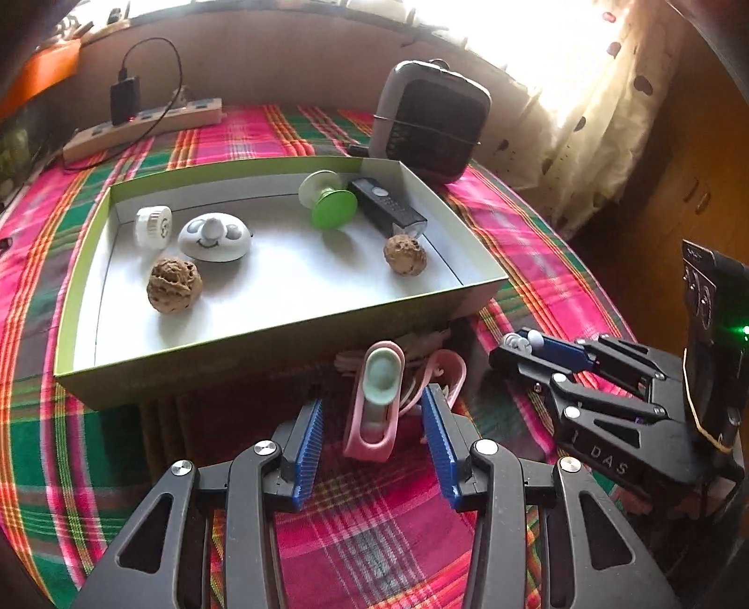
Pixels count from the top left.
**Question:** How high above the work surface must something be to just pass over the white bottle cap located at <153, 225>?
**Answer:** about 2.9 cm

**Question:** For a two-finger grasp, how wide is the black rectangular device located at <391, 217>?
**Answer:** about 2.4 cm

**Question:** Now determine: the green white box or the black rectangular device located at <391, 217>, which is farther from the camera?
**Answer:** the black rectangular device

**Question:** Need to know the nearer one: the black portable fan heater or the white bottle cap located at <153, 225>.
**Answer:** the white bottle cap

